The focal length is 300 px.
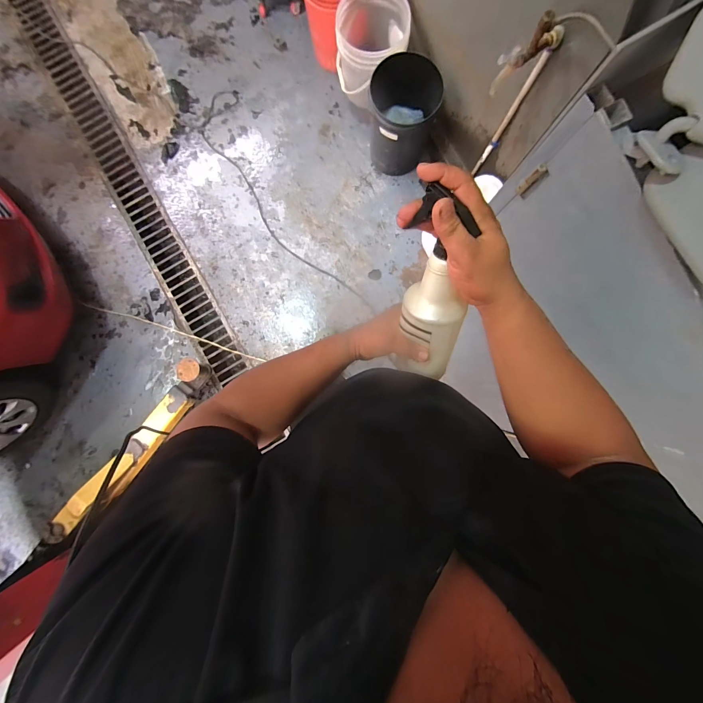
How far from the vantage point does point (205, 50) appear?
5.257ft

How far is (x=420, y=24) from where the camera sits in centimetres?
130.5

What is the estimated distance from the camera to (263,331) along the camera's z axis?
153.7 centimetres

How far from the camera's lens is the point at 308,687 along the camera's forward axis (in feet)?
0.410

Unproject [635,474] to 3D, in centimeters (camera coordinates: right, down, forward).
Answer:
(28.6, 12.4, 30.2)

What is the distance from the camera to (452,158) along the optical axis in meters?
1.537

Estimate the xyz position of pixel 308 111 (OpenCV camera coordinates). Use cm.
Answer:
(-22.7, -127.0, 158.9)

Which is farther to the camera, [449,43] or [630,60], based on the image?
[449,43]

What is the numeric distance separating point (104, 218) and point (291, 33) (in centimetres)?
139.8

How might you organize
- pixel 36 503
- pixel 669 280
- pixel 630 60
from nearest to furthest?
1. pixel 669 280
2. pixel 630 60
3. pixel 36 503

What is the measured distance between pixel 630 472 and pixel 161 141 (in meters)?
2.208

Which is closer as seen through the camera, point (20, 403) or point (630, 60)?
point (630, 60)

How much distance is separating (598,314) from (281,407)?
0.511 meters

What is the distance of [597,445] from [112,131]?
233.2 cm

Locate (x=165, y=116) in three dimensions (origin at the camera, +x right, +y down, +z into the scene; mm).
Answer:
(-993, -1252, 1598)

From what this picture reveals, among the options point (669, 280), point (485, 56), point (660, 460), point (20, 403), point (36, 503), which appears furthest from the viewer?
point (36, 503)

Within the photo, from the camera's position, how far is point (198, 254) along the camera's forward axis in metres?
1.565

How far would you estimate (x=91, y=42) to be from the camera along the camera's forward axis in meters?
1.613

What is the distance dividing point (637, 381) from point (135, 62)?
100.24 inches

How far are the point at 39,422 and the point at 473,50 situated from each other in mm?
2490

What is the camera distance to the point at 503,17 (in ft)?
3.320

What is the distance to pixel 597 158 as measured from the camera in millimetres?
359

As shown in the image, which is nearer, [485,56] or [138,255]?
[485,56]
